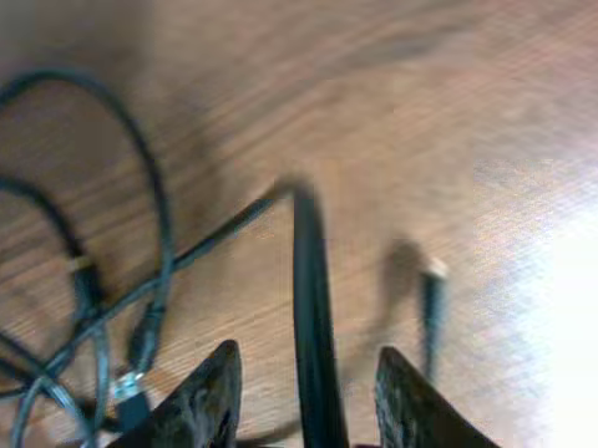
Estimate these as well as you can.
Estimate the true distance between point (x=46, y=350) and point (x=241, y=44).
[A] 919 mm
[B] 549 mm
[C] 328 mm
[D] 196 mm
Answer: D
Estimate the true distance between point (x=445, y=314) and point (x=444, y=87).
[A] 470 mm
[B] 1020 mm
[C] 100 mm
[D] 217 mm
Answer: C
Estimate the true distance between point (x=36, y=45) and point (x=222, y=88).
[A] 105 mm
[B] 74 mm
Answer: A
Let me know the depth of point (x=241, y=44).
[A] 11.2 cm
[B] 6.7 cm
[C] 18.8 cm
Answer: C
